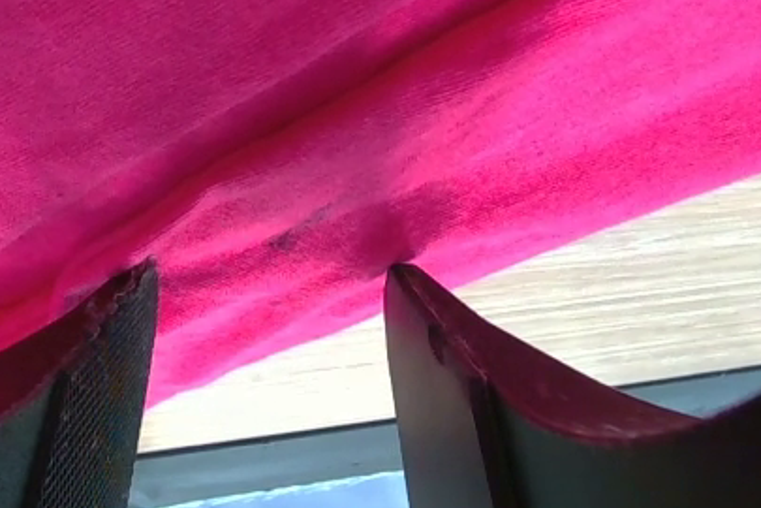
How far is the fingertip position from the cloth at <279, 10>? Roughly is fine. Don't use digits.
Answer:
Seven centimetres.
